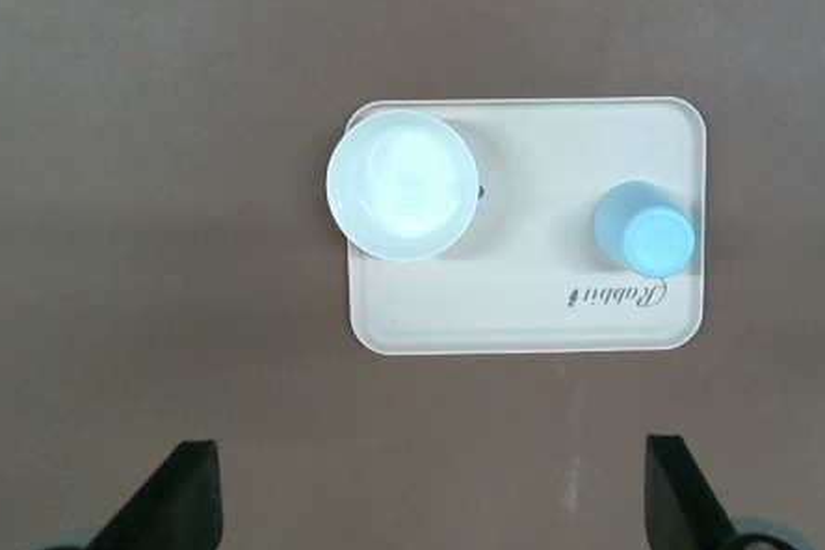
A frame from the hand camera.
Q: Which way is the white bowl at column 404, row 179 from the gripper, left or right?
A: Left
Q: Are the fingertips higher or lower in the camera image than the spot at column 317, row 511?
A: Higher
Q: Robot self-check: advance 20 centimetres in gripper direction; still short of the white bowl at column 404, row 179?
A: Yes
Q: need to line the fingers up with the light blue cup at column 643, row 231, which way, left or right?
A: Right
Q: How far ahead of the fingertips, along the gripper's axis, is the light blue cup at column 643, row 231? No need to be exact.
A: 14 inches
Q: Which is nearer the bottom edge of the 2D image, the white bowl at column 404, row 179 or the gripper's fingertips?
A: The gripper's fingertips
